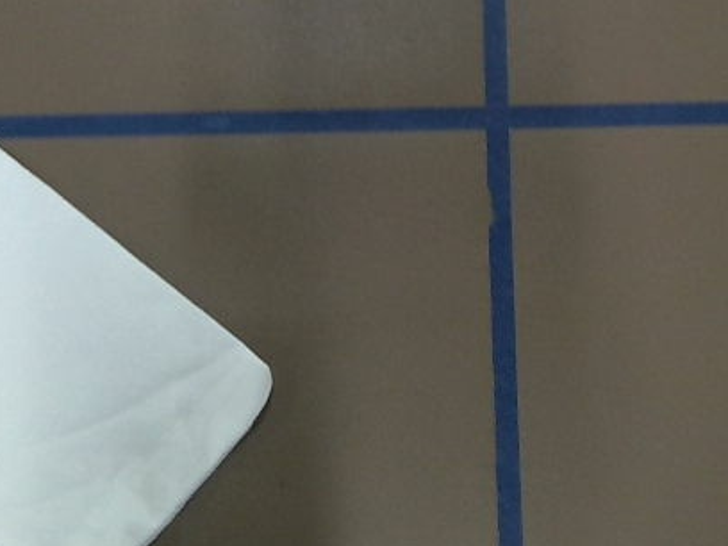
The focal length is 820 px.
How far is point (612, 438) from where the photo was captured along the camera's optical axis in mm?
340

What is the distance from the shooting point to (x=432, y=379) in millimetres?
343

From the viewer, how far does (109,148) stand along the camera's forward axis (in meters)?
0.350

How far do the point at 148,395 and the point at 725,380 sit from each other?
0.777 feet

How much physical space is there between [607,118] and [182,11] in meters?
0.187

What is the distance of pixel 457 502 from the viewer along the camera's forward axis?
1.116ft

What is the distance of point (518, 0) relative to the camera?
349 mm

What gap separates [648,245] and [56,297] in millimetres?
249

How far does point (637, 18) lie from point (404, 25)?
0.326 feet

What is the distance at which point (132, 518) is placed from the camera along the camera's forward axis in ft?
1.117

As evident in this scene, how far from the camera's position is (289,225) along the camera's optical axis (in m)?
0.347

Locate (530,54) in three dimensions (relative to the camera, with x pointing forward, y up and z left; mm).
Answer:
(348, 93, -71)

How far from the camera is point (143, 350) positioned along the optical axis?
34.5 cm

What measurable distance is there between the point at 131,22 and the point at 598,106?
0.203 meters

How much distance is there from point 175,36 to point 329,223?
105 mm

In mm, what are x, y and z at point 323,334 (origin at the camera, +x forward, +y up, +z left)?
(344, -26, 17)

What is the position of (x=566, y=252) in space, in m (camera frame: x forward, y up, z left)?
(0.343, 0.009, -0.084)

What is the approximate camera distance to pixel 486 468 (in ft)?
1.117
